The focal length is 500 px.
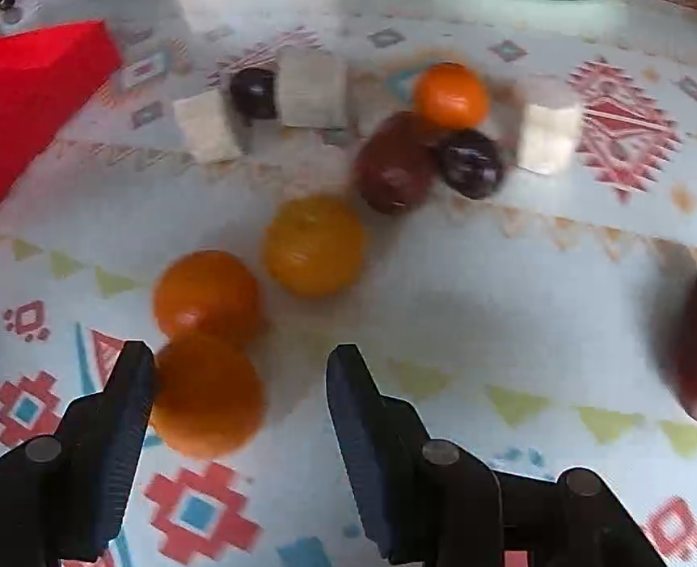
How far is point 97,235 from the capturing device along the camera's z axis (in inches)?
7.78

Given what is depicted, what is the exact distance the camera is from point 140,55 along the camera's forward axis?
0.290 meters

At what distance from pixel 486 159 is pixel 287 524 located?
0.135 metres

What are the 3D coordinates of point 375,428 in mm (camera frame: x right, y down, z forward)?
(6, 28, 94)

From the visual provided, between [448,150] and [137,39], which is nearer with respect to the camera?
[448,150]

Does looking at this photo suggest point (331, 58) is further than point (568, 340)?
Yes

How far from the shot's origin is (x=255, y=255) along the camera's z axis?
0.183 meters

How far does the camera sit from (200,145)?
19.4 centimetres

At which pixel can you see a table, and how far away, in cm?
[488, 317], 15.9 cm

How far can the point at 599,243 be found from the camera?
17.0 cm

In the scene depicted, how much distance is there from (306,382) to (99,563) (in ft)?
0.288

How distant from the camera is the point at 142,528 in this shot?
0.421 ft

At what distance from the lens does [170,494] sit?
0.441ft

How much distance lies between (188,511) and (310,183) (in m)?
0.133

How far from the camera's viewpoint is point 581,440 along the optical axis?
133mm

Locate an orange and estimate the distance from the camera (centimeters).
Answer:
[207, 395], 11.9 centimeters

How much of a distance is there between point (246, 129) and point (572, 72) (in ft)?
0.574

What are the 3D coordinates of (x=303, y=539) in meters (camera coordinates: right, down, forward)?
(-0.009, 0.072, 0.126)

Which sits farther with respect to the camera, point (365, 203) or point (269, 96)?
point (269, 96)
